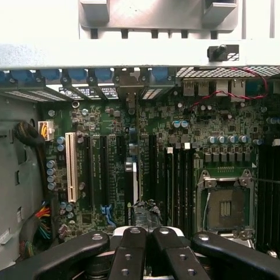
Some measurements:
distance from the gpu at [132, 181] to the CPU socket at [227, 204] is roughly 15.2 cm
Between the CPU socket at [227, 204] and the gpu at [132, 181], the one that comes first in depth is the gpu.
The estimated width of the CPU socket at [227, 204] is 7.6 cm.
